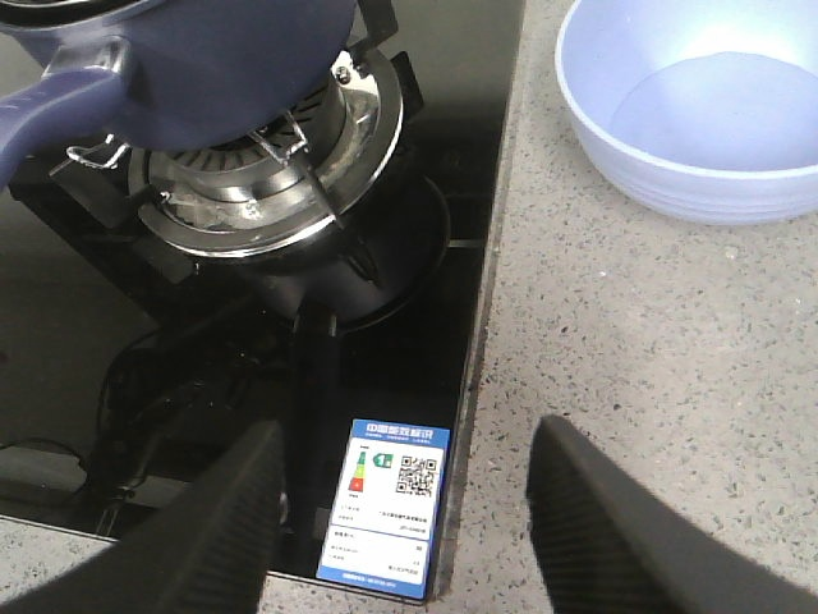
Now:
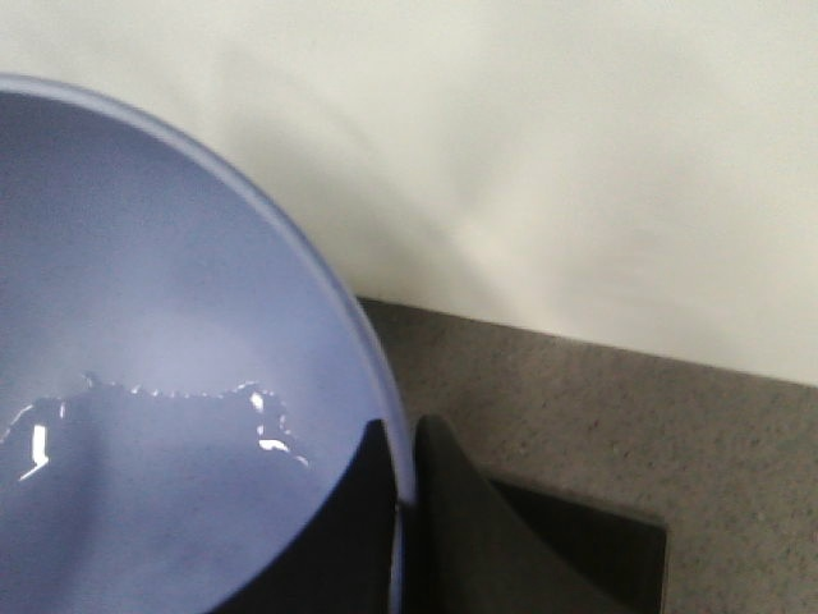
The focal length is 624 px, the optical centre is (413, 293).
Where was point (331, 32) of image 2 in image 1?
out of view
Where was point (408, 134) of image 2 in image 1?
out of view
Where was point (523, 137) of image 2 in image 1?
out of view
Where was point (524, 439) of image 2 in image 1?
out of view
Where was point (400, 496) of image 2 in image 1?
on the gripper
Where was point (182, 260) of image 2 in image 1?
out of view
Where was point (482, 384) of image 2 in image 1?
out of view
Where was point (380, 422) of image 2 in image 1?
on the gripper
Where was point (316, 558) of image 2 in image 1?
on the gripper
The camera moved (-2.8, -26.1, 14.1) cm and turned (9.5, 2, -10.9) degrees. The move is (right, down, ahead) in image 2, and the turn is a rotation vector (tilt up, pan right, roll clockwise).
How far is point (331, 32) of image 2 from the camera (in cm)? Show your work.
Same point in image 1: out of view, so can't triangulate
Depth: about 29.5 cm
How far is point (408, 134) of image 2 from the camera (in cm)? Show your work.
Same point in image 1: out of view, so can't triangulate
Depth: about 32.9 cm
